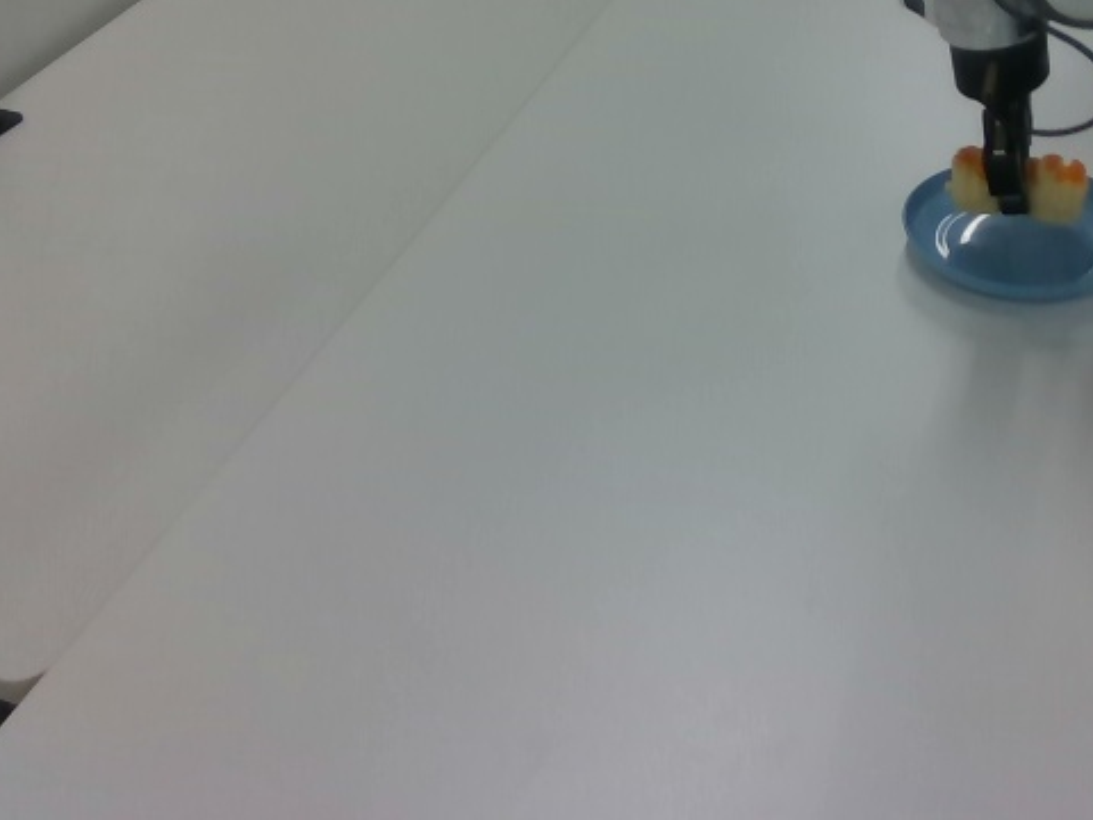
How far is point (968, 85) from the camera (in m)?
1.110
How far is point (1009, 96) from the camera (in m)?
1.100
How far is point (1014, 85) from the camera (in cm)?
109.4
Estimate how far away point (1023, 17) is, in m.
1.052
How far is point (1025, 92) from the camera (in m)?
1.100
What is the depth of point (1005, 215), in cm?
118.5
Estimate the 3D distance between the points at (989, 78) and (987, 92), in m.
0.013
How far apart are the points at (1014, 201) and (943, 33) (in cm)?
17.1
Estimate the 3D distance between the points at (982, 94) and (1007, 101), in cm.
2.0
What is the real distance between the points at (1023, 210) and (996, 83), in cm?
14.1
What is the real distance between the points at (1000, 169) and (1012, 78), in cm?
7.5
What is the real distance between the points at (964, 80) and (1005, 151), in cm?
6.5
